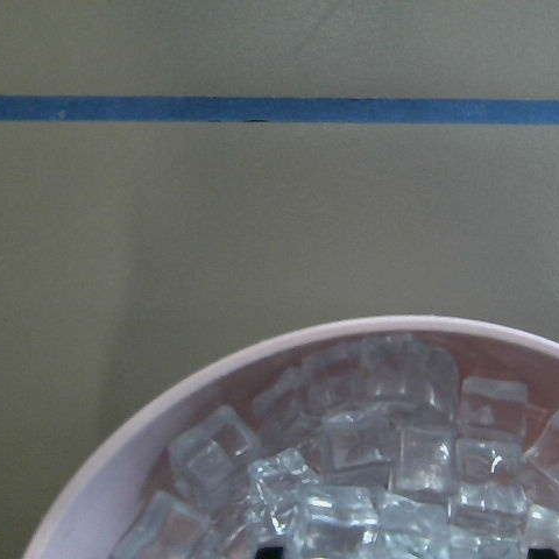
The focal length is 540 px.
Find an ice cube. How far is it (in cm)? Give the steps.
Pixel: (493, 404)
Edge pixels: (460, 406), (524, 411)
Apparent span = sqrt((524 - 460)**2 + (411 - 406)**2) = 64 px
Real span ~ 2.2 cm
Distance from the camera = focal length * real span / apparent span = 540 * 2.2 / 64 = 18.6 cm
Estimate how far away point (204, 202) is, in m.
0.223
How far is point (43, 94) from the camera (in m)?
0.217
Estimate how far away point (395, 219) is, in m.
0.228
